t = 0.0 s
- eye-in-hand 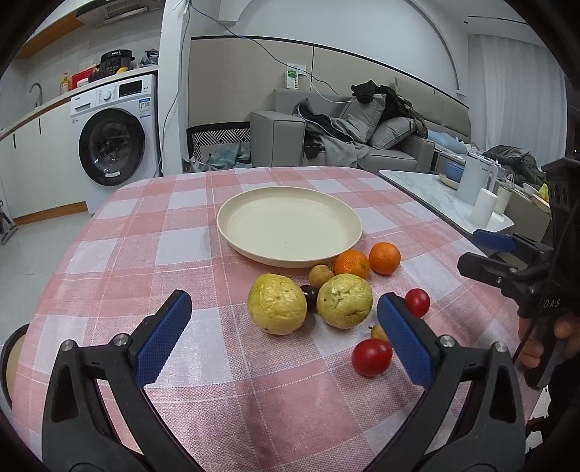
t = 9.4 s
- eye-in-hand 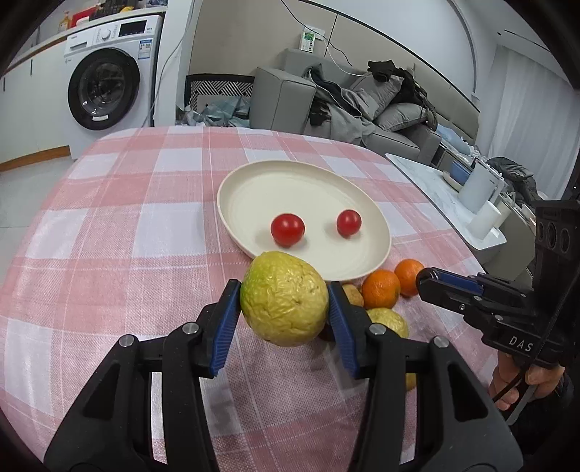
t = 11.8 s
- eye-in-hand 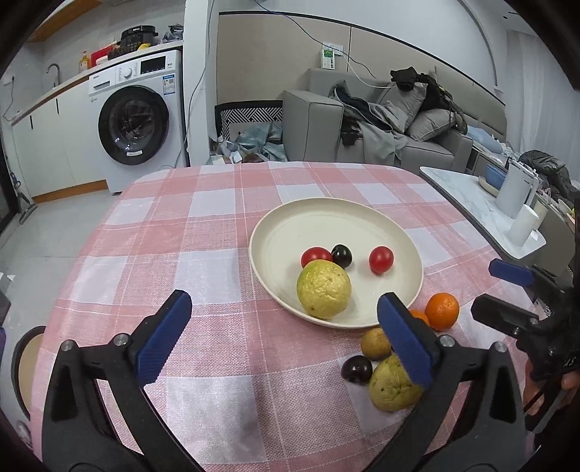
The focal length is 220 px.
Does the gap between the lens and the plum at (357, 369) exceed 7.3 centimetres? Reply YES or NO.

YES

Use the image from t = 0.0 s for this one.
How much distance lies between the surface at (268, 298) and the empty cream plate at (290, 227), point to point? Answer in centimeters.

16.9 centimetres

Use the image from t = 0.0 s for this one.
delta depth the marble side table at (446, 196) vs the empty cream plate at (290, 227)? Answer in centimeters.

46.4 centimetres

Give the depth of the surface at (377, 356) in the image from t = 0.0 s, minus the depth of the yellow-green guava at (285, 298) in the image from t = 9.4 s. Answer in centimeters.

3.3 centimetres

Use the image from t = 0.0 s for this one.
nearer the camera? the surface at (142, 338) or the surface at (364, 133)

the surface at (142, 338)

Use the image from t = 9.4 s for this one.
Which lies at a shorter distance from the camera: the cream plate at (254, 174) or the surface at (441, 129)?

the cream plate at (254, 174)

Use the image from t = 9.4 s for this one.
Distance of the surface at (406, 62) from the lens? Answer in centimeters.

146.6 centimetres

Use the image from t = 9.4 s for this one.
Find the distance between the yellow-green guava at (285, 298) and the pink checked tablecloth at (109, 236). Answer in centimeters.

19.1 centimetres

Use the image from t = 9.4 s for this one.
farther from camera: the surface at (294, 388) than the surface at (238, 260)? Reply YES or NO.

NO

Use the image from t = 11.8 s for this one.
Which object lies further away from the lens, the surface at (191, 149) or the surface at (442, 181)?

the surface at (191, 149)

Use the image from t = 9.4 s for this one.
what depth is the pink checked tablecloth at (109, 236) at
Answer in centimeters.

17.2 centimetres

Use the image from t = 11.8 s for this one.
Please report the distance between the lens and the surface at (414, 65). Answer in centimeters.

136.9 centimetres

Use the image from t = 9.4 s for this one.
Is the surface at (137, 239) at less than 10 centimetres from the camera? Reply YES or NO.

NO

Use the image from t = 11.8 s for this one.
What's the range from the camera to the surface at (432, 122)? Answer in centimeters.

118.5 centimetres

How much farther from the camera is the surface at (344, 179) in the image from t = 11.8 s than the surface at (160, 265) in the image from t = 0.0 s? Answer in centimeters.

19.6 centimetres

